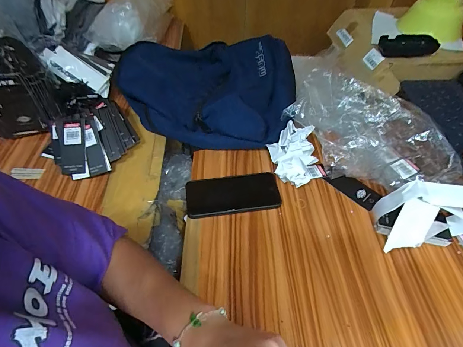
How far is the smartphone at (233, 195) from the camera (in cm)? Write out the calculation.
Edge pixels: (185, 200), (278, 189)
Actual size parallel to the image plane ≈ 17.2 cm
Apparent size = √((278 - 185)² + (200 - 189)²) = 94 px
Focal length ≈ 270 px
Distance from the camera = focal length × actual size / apparent size = 270 × 17.2 / 94 = 49.4 cm
